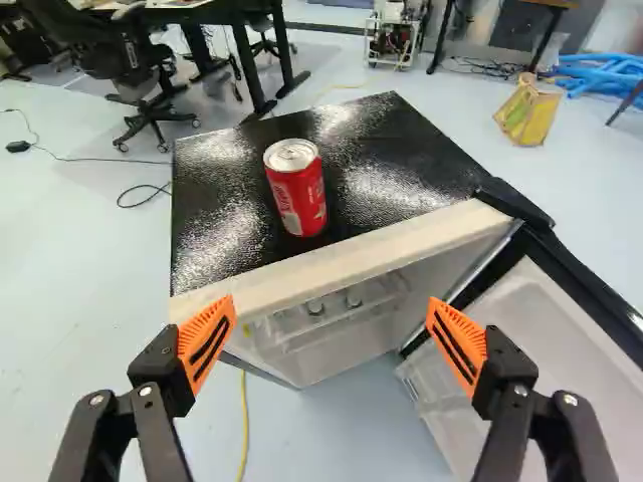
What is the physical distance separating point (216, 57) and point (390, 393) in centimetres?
371.5

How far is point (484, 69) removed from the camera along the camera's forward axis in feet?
8.055

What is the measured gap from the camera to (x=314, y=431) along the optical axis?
832 mm

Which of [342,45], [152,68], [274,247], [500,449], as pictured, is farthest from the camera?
[342,45]

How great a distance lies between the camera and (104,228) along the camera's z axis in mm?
1393

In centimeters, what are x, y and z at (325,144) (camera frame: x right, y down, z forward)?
(-1.1, -18.9, 42.6)

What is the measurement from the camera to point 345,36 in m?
3.183

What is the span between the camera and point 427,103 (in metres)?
2.107

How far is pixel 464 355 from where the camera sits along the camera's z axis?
0.429 feet

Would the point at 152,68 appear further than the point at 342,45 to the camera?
No

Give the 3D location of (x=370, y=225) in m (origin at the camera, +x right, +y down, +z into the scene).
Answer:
(0.051, -0.033, 0.319)

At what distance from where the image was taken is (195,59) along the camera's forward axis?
8.516 ft

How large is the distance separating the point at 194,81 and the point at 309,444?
334.2 cm

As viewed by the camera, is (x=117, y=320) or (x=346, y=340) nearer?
(x=346, y=340)

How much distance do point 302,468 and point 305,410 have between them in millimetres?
163

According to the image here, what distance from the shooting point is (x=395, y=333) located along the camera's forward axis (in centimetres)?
90.1

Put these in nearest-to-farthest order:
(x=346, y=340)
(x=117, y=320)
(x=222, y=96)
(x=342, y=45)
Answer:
(x=346, y=340) → (x=117, y=320) → (x=222, y=96) → (x=342, y=45)

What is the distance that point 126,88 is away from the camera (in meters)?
1.603

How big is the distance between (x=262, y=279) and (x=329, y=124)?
1.114ft

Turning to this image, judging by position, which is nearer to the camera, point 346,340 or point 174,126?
point 346,340

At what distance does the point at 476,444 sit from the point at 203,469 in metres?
0.845

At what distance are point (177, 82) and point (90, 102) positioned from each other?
0.875 metres

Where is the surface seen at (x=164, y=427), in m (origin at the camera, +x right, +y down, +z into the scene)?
(-0.064, 0.067, 0.090)
